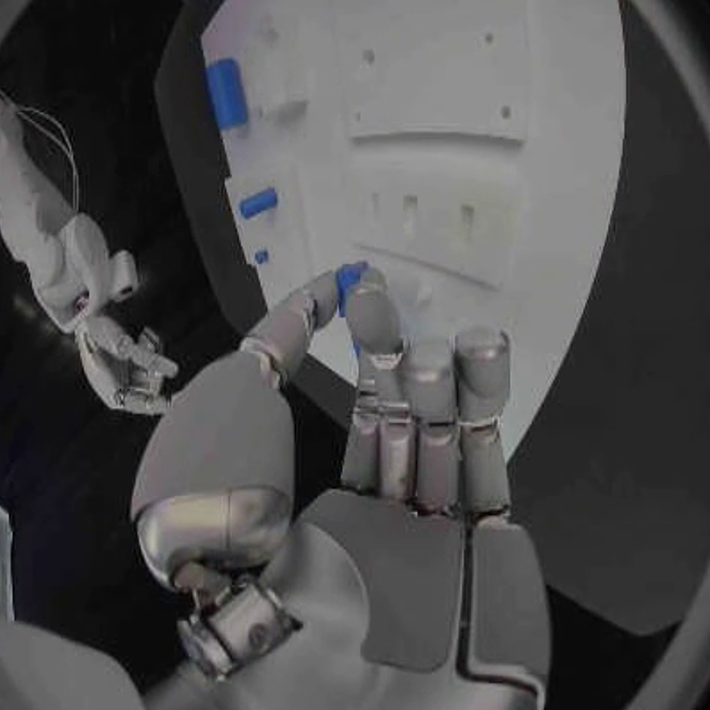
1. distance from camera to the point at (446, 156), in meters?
0.113
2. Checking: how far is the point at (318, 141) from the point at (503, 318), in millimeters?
168
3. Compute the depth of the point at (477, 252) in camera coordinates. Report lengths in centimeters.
12.5
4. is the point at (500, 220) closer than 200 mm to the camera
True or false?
true
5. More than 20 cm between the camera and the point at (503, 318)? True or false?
false
